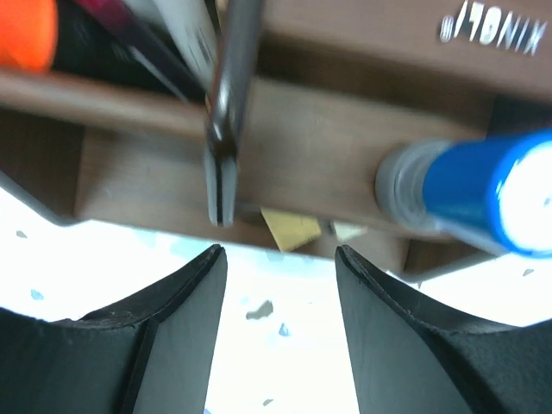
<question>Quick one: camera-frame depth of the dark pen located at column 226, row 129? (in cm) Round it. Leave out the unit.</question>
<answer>7</answer>
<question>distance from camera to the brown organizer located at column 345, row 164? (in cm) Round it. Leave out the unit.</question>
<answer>13</answer>
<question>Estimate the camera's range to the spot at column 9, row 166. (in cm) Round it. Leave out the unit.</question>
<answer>12</answer>
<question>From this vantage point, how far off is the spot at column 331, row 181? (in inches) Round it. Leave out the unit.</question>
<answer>5</answer>
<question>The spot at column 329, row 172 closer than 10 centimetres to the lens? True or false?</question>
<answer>False.</answer>
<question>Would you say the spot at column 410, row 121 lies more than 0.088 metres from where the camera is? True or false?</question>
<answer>True.</answer>
